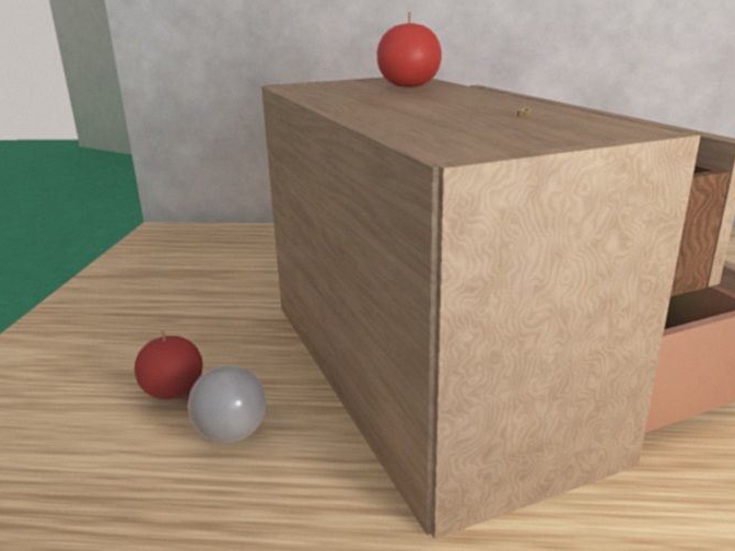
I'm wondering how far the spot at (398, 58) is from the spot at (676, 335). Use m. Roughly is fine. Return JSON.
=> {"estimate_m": 0.36}
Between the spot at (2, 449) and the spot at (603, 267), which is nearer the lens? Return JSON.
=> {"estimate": "spot at (603, 267)"}
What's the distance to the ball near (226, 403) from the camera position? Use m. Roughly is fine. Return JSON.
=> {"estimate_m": 0.52}
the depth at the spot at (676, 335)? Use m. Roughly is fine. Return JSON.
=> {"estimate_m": 0.50}
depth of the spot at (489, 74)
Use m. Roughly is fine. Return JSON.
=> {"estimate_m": 0.99}
